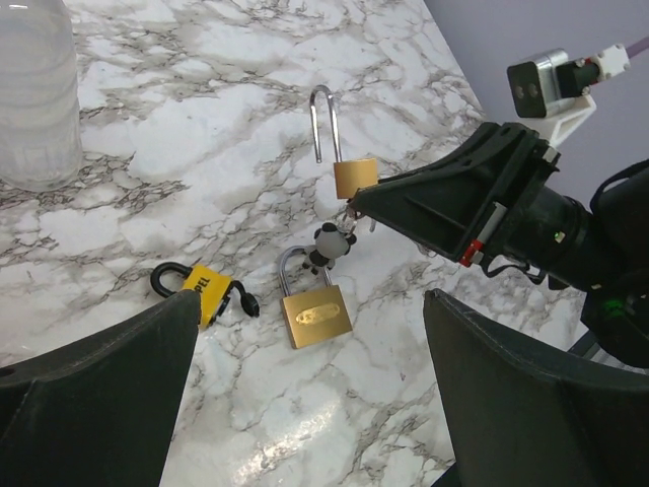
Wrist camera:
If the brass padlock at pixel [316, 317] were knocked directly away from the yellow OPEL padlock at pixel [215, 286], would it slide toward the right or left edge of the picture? right
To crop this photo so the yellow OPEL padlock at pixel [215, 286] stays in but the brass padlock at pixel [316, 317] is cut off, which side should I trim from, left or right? right
